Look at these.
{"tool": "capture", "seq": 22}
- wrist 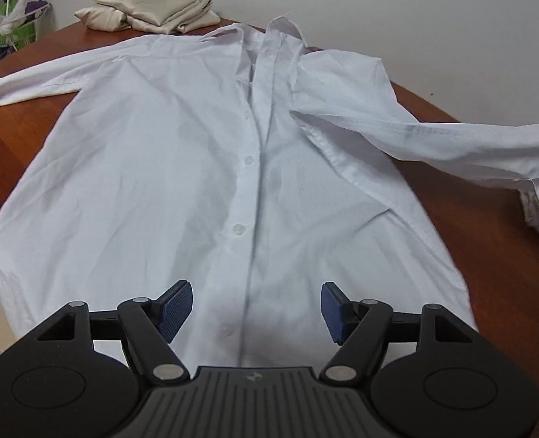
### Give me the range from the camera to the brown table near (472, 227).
34.6 cm

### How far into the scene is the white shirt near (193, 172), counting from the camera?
29.4 cm

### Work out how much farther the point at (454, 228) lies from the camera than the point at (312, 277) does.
7.8 cm

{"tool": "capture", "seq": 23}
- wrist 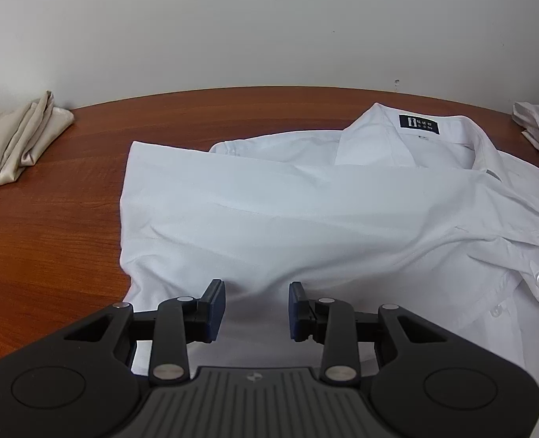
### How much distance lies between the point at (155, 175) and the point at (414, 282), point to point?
18.4 cm

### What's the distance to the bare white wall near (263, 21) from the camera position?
34.3 cm

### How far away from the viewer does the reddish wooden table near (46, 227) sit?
23.6 cm

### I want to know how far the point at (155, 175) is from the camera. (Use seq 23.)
18.8 cm

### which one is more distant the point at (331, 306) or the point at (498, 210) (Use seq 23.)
the point at (498, 210)

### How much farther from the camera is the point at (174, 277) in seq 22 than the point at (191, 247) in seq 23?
6.9 cm

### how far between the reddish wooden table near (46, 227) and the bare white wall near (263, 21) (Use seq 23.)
37.5 cm

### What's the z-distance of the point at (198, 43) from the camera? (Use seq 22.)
47.1 cm

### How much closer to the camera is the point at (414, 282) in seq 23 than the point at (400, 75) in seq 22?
38.1 cm

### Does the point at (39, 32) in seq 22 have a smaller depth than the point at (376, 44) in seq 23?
no

